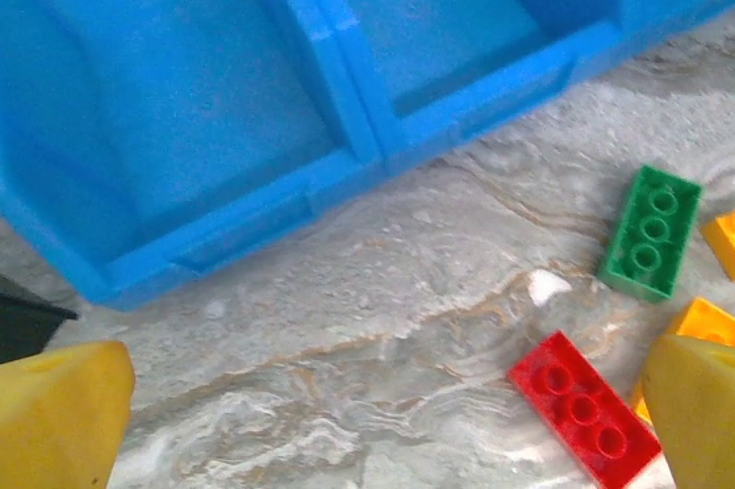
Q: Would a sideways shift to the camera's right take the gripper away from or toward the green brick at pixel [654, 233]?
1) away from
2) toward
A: 2) toward
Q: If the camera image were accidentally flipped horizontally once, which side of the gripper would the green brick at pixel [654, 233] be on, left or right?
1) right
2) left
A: 2) left
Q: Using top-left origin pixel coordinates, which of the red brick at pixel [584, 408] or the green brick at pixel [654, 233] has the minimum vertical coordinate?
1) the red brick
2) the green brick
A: 2) the green brick
